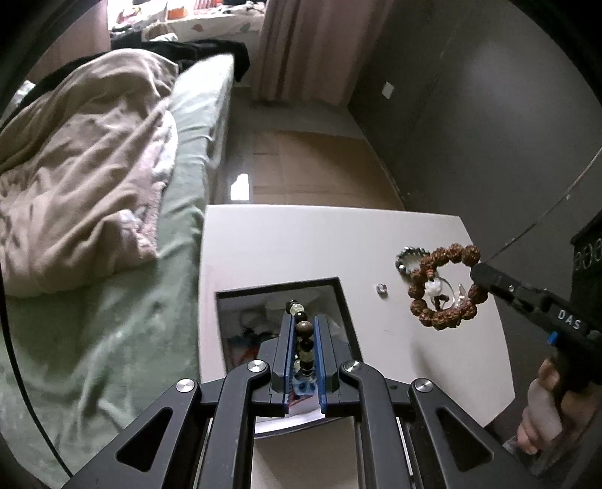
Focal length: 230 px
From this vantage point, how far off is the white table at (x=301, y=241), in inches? 10.8 inches
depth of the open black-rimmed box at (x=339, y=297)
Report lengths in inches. 7.5 inches
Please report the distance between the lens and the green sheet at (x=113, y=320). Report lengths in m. 0.182 meters
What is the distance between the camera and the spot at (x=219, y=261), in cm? 24.0 centimeters
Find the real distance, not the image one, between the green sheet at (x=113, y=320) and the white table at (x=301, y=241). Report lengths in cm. 23.9 centimeters
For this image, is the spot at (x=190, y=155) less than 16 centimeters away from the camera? no
